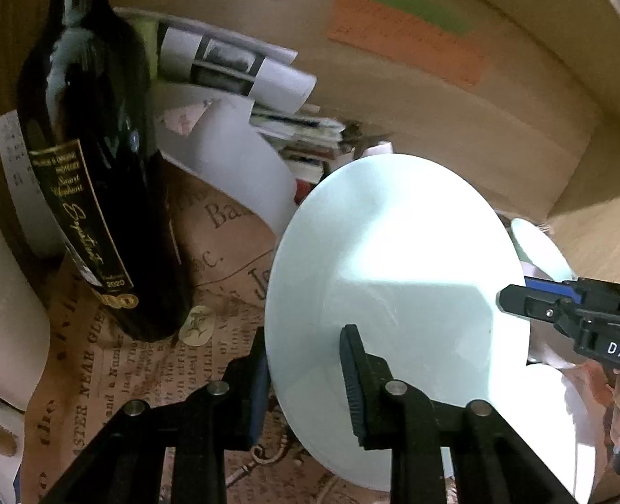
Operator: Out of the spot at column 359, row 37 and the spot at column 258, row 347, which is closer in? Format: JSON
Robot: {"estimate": "spot at column 258, row 347"}
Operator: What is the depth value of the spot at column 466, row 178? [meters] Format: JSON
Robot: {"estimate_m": 0.381}
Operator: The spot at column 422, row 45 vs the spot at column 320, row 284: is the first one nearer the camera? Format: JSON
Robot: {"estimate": false}
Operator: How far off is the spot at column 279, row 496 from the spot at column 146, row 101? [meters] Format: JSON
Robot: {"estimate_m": 0.226}
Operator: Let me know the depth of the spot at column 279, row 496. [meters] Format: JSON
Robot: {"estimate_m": 0.121}
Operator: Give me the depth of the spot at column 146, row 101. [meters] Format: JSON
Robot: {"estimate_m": 0.105}
